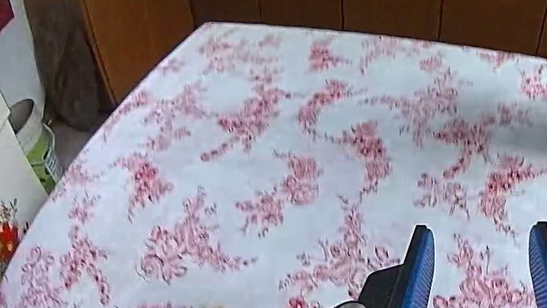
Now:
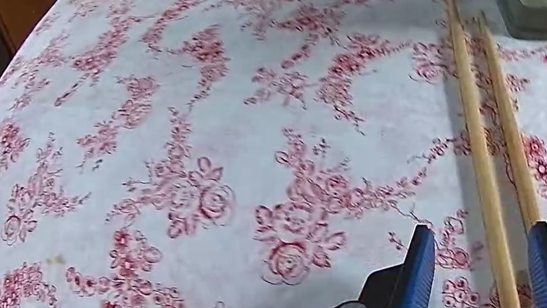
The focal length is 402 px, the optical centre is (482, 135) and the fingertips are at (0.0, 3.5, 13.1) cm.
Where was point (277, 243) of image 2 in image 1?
out of view
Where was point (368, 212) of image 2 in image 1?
out of view
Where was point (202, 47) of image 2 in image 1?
[363, 141]
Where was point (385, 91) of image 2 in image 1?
[533, 211]
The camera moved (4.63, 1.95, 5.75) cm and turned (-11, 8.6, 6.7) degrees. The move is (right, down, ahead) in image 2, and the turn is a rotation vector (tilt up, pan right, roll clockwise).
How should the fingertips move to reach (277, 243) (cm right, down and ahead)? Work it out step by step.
In image 1: out of view, so can't triangulate
Depth ≈ 13.9 cm
Right of the camera ≈ -8.1 cm
Down from the camera ≈ 4.3 cm
Offset = (right, down, depth) − fingertips = (-8.1, 4.3, 13.9) − (0.0, 3.5, 13.1) = (-8.1, 0.8, 0.8) cm
Is that point where the fingertips would close? no
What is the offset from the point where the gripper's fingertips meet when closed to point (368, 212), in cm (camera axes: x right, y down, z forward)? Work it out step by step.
In image 1: out of view, so can't triangulate
Depth ≈ 15.6 cm
Right of the camera ≈ -4.6 cm
Down from the camera ≈ 3.1 cm
Offset = (right, down, depth) − fingertips = (-4.6, 3.1, 15.6) − (0.0, 3.5, 13.1) = (-4.6, -0.4, 2.5) cm
Is that point where the fingertips would close? no
